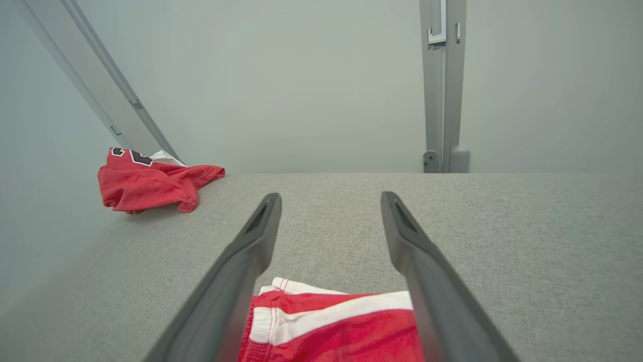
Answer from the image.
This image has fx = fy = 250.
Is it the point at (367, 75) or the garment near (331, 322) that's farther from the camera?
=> point at (367, 75)
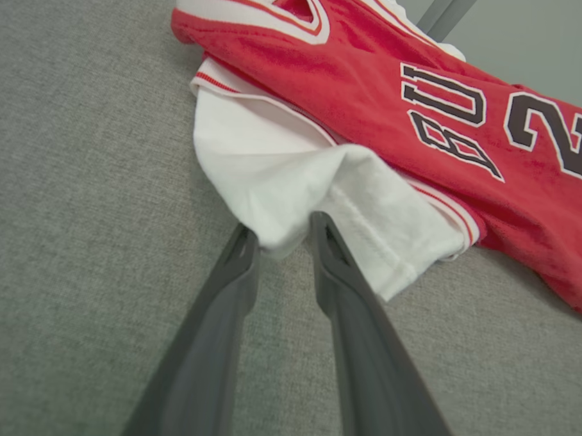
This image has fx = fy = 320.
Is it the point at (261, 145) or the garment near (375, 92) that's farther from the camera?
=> garment near (375, 92)
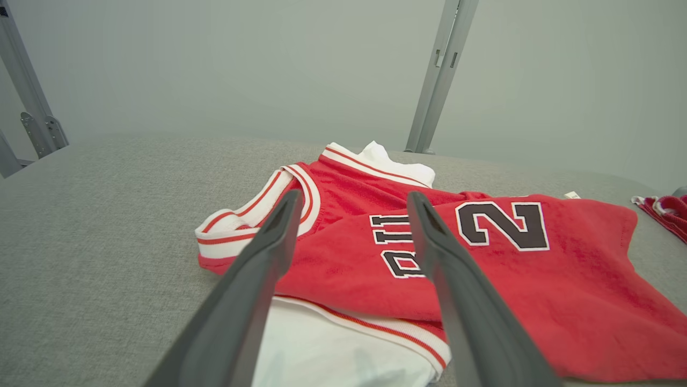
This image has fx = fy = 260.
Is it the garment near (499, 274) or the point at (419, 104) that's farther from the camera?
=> point at (419, 104)
